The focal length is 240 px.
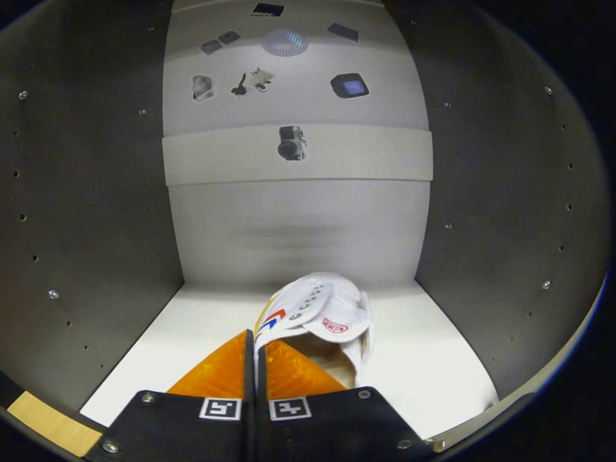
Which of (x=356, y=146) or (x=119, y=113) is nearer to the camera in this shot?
(x=119, y=113)

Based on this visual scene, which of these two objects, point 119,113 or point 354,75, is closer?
point 119,113

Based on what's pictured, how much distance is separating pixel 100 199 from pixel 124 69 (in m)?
0.165

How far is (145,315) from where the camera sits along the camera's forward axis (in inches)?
8.07

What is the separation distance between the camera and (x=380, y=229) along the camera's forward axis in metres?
0.301

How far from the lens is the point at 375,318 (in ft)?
0.826

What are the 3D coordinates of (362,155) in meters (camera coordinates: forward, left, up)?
(0.272, -0.067, 0.100)

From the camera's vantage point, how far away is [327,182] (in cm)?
27.9

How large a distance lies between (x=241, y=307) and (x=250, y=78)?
1.045 ft

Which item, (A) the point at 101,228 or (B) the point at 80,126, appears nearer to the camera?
(B) the point at 80,126

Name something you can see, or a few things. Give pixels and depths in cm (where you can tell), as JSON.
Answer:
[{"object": "back panel", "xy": [295, 229], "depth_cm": 29.5}, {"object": "pale crosspiece", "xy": [370, 155], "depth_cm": 27.2}, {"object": "white floor", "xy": [176, 356], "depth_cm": 16.9}, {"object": "white shoe", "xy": [329, 312]}]

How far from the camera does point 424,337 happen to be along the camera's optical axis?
0.211 m

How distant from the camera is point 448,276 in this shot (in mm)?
248

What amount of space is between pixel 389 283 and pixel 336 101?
0.913ft

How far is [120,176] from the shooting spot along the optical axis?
175mm

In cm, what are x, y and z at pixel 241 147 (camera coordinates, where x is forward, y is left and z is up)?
(26.0, 7.4, 11.1)

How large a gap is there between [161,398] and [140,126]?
278 millimetres

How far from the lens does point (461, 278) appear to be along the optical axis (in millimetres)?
223
